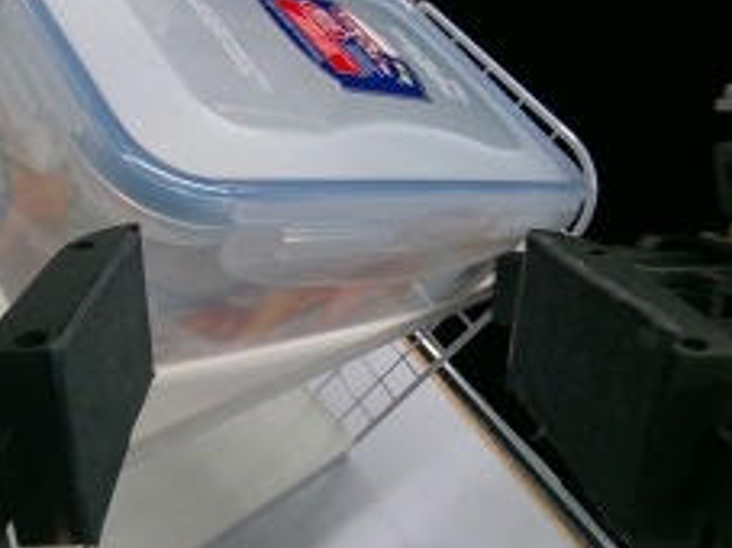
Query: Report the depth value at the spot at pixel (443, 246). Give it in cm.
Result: 21.6 centimetres from the camera.
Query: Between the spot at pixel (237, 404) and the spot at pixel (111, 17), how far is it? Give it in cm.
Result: I'd say 10.5 centimetres.
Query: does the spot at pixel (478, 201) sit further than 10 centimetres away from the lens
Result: Yes.
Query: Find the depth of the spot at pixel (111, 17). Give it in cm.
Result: Roughly 15.8 centimetres from the viewpoint.
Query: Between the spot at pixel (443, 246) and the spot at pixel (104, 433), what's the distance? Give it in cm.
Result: My estimate is 14.7 centimetres.
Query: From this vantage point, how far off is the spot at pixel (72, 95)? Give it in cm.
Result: About 13.2 centimetres.
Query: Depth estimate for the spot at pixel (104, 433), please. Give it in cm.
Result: It's 8.3 centimetres away.
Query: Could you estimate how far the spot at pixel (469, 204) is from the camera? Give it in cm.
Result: I'd say 20.9 centimetres.
